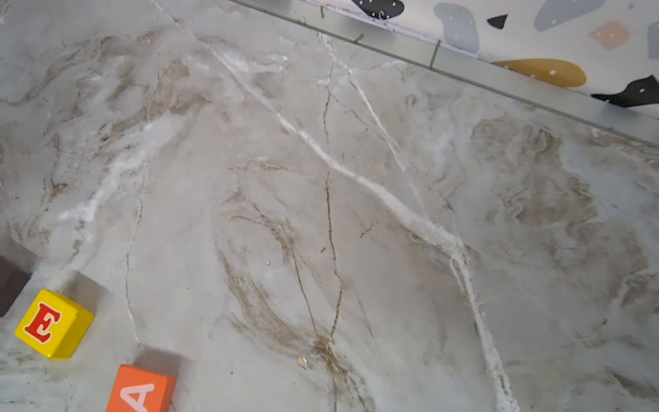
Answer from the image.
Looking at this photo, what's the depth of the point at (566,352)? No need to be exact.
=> 0.23 m
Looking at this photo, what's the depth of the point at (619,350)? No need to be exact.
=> 0.23 m
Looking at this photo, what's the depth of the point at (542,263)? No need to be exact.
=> 0.25 m
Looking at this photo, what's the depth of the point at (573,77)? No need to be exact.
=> 0.32 m
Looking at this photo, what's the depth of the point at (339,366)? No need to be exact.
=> 0.22 m
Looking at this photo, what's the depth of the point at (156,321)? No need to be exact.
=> 0.22 m
